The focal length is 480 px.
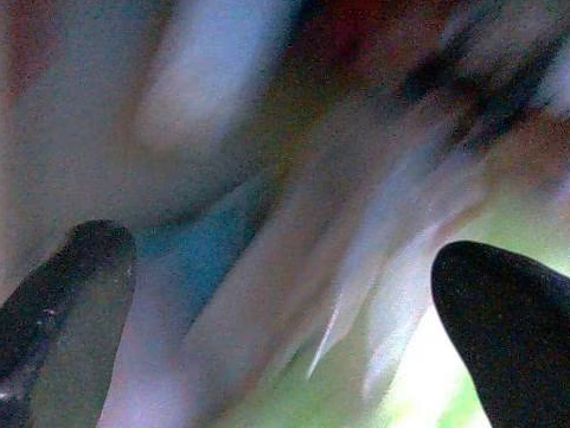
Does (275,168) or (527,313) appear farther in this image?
(275,168)

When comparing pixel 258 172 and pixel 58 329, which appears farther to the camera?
pixel 258 172

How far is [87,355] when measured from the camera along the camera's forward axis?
0.072 m

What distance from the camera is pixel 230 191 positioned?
2.793ft

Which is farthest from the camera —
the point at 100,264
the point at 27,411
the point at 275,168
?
the point at 275,168

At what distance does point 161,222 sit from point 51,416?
0.792 meters

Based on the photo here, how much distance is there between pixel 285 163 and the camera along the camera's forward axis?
2.501 ft

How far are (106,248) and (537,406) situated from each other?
7.5 centimetres

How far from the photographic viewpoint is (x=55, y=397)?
6.2 centimetres

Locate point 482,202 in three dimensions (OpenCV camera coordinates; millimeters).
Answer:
(137, -8, 342)

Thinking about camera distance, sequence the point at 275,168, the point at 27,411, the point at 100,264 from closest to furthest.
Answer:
the point at 27,411 < the point at 100,264 < the point at 275,168

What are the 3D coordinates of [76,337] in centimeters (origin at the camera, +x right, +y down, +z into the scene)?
(-3.0, 1.8, 6.8)

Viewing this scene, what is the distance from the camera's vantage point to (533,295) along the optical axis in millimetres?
75

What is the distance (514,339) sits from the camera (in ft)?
0.265

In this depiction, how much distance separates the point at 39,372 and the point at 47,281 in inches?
0.63

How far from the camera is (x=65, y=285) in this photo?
69 millimetres

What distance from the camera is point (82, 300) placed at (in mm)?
69

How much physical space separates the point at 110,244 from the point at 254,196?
2.502 ft

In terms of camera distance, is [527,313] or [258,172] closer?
[527,313]

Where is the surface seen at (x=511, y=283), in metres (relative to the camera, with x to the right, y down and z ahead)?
(0.037, 0.011, 0.080)

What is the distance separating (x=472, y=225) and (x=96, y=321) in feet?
1.029

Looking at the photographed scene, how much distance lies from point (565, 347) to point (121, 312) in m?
0.075

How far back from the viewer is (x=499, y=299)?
0.084 meters
